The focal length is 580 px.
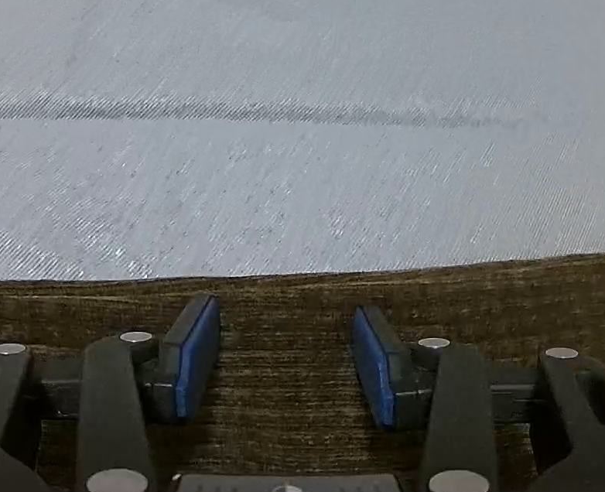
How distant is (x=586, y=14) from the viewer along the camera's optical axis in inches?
15.66

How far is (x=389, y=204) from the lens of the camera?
0.232 meters

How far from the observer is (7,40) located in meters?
0.259

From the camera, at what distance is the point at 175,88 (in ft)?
0.838

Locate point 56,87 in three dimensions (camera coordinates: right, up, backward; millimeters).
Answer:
(-114, 71, -243)

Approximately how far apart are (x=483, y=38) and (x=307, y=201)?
0.192 m

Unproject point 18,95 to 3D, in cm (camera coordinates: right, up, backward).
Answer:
(-13.0, 6.6, -23.5)

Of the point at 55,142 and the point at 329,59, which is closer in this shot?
the point at 55,142

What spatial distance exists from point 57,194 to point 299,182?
0.095 m

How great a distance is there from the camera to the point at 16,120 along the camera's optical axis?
0.225 metres

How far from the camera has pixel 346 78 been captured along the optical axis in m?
0.280

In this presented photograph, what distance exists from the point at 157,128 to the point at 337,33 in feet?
0.421

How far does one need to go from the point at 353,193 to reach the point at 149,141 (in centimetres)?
8.6

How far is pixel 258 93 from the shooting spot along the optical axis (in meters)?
0.262

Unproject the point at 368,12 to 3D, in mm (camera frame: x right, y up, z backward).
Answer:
(41, 140, -328)

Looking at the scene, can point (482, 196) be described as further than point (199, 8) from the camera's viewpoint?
No

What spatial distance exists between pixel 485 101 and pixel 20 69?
238 mm

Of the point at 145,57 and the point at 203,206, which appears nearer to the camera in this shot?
the point at 203,206

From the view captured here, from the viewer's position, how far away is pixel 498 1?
37.5 cm

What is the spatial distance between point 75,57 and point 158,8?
6.3 centimetres

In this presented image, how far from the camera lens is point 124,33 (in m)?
0.276
